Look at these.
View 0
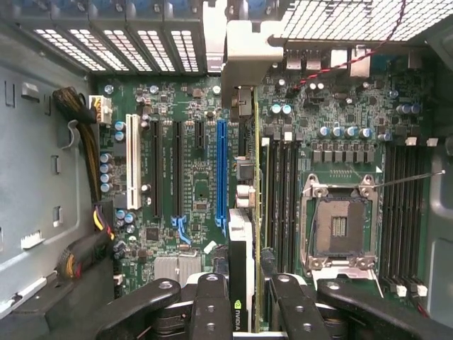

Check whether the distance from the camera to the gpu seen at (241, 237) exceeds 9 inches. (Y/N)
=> N
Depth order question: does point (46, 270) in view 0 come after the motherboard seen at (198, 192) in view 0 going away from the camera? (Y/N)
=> N
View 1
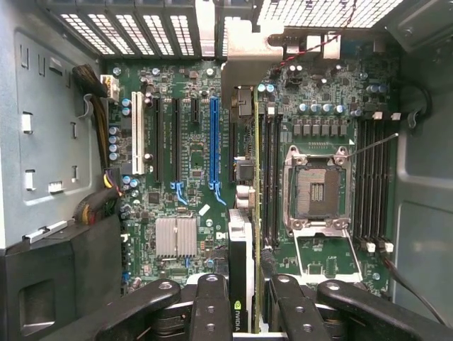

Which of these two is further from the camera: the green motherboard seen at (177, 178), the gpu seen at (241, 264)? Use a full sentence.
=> Between the green motherboard seen at (177, 178) and the gpu seen at (241, 264), the greater distance from the camera belongs to the green motherboard.
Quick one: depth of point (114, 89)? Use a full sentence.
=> The z-distance from the camera to point (114, 89) is 11.1 inches.
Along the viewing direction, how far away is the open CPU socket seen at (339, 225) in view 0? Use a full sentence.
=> The estimated depth of the open CPU socket seen at (339, 225) in view 0 from the camera is 10.8 inches.
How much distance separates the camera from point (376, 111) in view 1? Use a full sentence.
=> In camera coordinates, point (376, 111) in view 1 has a depth of 12.1 inches.
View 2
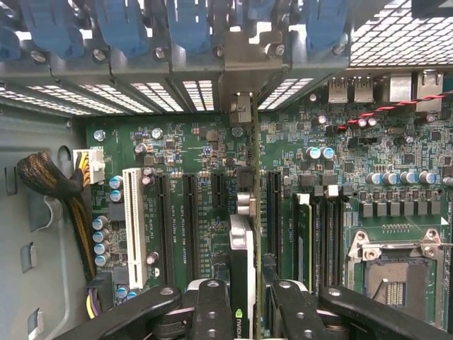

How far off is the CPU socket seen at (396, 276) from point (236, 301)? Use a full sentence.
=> distance from point (236, 301) to the CPU socket seen at (396, 276) is roughly 6.0 inches
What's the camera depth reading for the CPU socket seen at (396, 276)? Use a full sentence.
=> In this image, the depth of the CPU socket seen at (396, 276) is roughly 8.4 inches.
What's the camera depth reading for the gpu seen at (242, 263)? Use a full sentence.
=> From the viewpoint of this photo, the gpu seen at (242, 263) is 5.3 inches away.
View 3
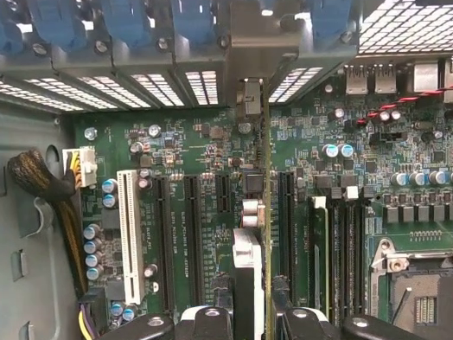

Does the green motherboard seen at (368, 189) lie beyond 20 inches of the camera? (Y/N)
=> N
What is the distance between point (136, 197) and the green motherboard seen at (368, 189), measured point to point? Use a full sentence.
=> The actual distance between point (136, 197) and the green motherboard seen at (368, 189) is close to 5.7 inches.
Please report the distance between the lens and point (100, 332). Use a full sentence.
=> From the lens, point (100, 332) is about 8.3 inches away.
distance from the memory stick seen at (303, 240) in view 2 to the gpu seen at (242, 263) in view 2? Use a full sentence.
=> The actual distance between the memory stick seen at (303, 240) in view 2 and the gpu seen at (242, 263) in view 2 is close to 3.1 inches.
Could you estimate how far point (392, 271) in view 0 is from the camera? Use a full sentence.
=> The estimated depth of point (392, 271) in view 0 from the camera is 10.8 inches.
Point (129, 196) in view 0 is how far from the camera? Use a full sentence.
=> The depth of point (129, 196) in view 0 is 9.9 inches.
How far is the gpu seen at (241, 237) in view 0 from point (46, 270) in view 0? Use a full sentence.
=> The distance of the gpu seen at (241, 237) in view 0 from point (46, 270) in view 0 is about 5.9 inches.
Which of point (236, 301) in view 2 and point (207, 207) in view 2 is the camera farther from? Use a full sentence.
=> Between point (236, 301) in view 2 and point (207, 207) in view 2, the one lying at greater depth is point (207, 207) in view 2.
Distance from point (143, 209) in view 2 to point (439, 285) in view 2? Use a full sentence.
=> From point (439, 285) in view 2 to point (143, 209) in view 2 it is 9.3 inches.
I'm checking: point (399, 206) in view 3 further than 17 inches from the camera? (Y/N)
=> N
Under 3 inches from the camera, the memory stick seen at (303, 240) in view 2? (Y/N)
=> N
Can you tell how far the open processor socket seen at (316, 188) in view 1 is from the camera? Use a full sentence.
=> In camera coordinates, the open processor socket seen at (316, 188) in view 1 has a depth of 12.3 inches.
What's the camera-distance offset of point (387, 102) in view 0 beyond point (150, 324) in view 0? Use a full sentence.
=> The depth gap between point (150, 324) in view 0 and the farther point (387, 102) in view 0 is 6.9 inches.
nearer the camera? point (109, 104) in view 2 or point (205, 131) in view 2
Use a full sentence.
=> Between point (109, 104) in view 2 and point (205, 131) in view 2, the lens is nearest to point (109, 104) in view 2.
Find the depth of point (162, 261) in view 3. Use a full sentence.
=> Relative to the camera, point (162, 261) in view 3 sits at a depth of 8.9 inches.
